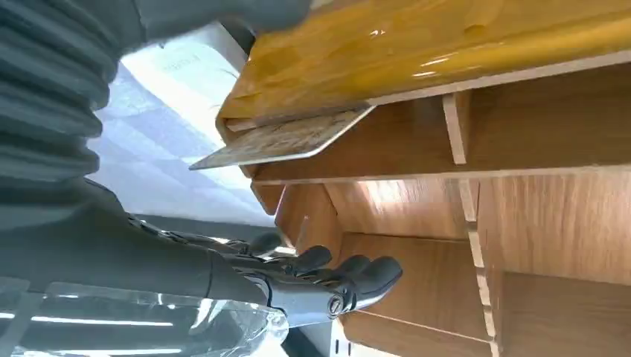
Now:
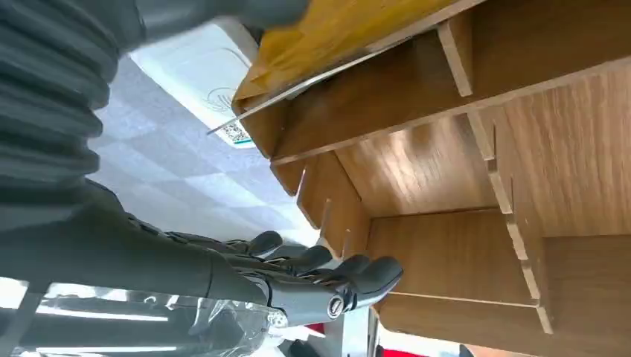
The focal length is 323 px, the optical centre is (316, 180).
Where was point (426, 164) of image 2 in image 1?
[403, 199]
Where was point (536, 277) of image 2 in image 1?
[495, 317]
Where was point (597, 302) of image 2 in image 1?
[545, 339]
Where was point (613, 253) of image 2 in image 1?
[566, 294]
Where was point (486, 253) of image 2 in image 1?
[452, 286]
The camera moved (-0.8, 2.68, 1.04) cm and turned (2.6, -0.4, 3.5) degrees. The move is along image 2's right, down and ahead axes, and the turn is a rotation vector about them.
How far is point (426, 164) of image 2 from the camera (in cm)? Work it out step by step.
In image 1: (403, 199)
Lens distortion: small
Without the rotation = (403, 199) rotated by (-2.6, 0.4, -3.5) degrees = (407, 208)
Shift in y = 208 − 164 = 44 px
Pixels from centre = 208 − 180 = 28 px
Depth = (focal length × move down − pixels from centre × move ahead) / shift = (323 × 2.68 − 28 × 1.04) / 44 = (865.64 − 29.12) / 44 = 836.52 / 44 = 19.0 cm
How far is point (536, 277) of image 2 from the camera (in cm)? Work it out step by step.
In image 1: (495, 317)
Lens distortion: small
Without the rotation = (495, 317) rotated by (-2.6, 0.4, -3.5) degrees = (510, 324)
Shift in y = 324 − 277 = 47 px
Pixels from centre = 324 − 180 = 144 px
Depth = (focal length × move down − pixels from centre × move ahead) / shift = (323 × 2.68 − 144 × 1.04) / 47 = (865.64 − 149.76) / 47 = 715.88 / 47 = 15.2 cm
